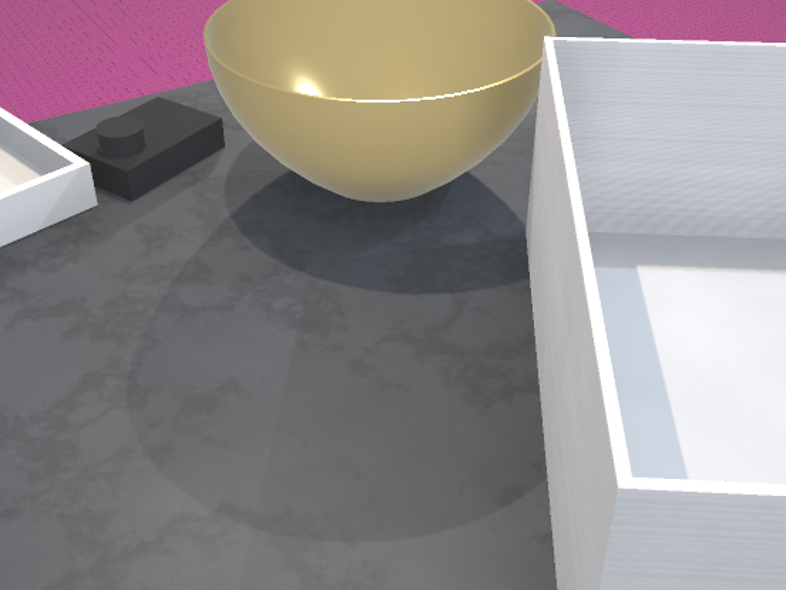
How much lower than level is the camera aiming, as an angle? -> 37°
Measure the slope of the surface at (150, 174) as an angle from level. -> 90°
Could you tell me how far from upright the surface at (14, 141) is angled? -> 1°
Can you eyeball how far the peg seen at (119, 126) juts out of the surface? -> 13 mm
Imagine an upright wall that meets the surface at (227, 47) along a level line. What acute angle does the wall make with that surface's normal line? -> 75°
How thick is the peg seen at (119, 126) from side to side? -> 27 mm
